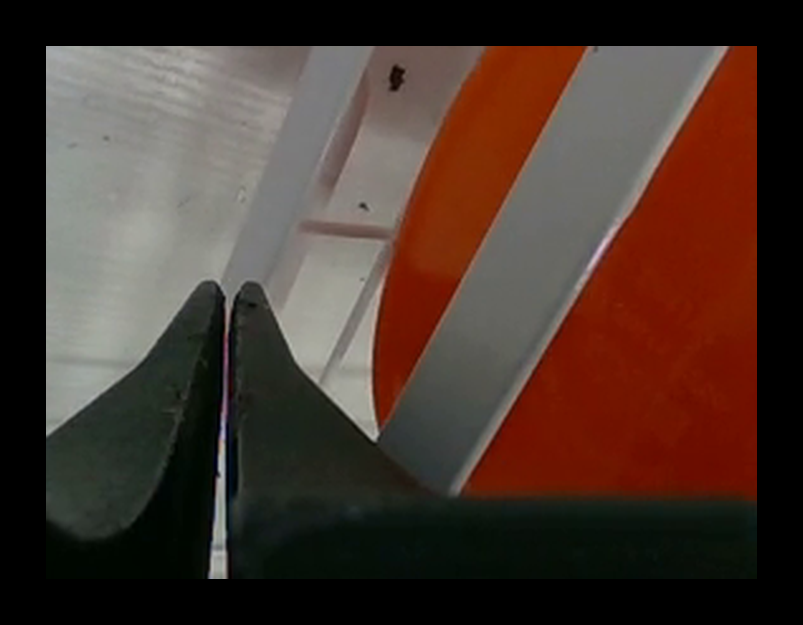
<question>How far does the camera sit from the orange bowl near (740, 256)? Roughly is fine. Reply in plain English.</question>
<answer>From where the picture was taken, the orange bowl near (740, 256) is about 114 millimetres away.</answer>
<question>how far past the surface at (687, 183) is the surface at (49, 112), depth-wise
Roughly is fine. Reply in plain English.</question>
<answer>The range offset of the surface at (49, 112) beyond the surface at (687, 183) is 67 millimetres.</answer>
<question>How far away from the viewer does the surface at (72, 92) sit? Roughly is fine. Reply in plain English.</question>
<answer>The camera is separated from the surface at (72, 92) by 182 millimetres.</answer>
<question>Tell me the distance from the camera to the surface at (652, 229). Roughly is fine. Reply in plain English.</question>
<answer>The depth at the surface at (652, 229) is 118 millimetres.</answer>
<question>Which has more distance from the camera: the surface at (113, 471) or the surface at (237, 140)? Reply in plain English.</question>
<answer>Out of the surface at (237, 140) and the surface at (113, 471), the one further from the camera is the surface at (237, 140).</answer>
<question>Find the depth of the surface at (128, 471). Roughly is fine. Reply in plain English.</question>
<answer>The distance between the lens and the surface at (128, 471) is 80 millimetres.</answer>
